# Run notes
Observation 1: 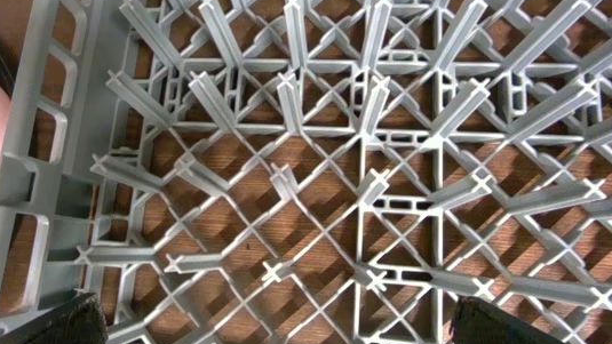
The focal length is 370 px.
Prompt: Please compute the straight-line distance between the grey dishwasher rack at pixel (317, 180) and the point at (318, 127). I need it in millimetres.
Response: 41 mm

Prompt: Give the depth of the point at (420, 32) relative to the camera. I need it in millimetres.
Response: 308 mm

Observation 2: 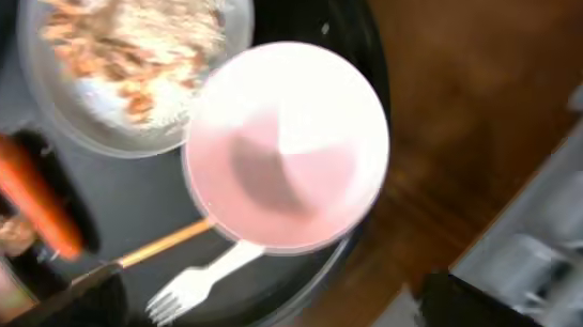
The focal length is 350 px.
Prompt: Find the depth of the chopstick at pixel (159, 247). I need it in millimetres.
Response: 276 mm

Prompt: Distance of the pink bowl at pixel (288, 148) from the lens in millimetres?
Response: 244 mm

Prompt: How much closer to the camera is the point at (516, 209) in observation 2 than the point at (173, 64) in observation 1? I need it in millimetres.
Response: 111 mm

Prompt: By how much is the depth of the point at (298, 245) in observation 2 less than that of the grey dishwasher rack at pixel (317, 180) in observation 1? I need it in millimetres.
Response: 99 mm

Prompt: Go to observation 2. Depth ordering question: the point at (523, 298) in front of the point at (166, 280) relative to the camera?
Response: Yes

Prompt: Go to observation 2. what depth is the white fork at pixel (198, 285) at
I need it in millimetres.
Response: 267 mm

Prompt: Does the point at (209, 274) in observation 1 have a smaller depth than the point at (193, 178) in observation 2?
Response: No

